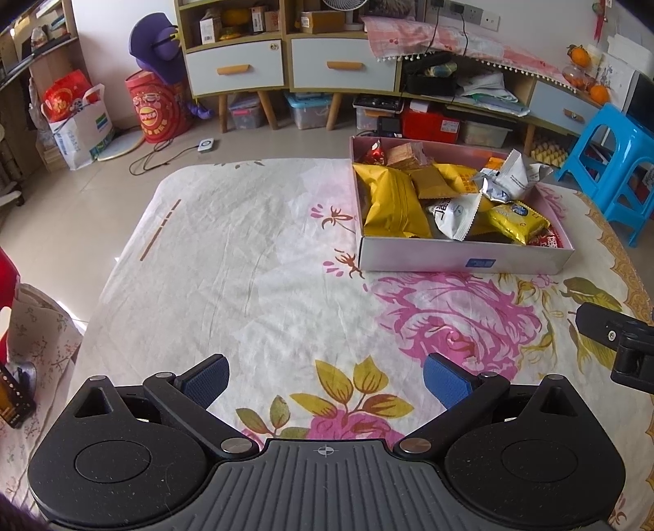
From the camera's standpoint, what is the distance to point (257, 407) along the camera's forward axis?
0.228 m

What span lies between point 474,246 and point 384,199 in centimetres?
9.7

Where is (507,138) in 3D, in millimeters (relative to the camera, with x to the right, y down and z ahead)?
(839, -674, 1127)

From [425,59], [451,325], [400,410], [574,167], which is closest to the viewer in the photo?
[400,410]

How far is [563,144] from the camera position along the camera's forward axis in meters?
1.074

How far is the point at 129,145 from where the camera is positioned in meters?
1.158

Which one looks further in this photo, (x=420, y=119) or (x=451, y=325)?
(x=420, y=119)

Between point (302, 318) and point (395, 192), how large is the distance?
147 millimetres

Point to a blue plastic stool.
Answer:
[613, 163]

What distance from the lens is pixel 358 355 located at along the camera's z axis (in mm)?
255

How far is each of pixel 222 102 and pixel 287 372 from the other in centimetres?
117.8

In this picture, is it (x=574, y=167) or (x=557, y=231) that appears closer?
(x=557, y=231)

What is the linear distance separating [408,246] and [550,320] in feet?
0.598

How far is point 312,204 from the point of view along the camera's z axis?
36.8 cm

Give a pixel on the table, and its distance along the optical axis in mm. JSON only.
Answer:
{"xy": [228, 262], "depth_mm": 315}

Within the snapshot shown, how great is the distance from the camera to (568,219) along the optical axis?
1.184 feet

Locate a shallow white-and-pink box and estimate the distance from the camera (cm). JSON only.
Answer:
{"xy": [466, 256], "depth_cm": 27.6}

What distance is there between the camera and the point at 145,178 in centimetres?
99.5

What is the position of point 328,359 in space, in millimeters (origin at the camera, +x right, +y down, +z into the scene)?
(1, 65, 253)

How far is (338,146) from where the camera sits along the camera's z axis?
1047 millimetres
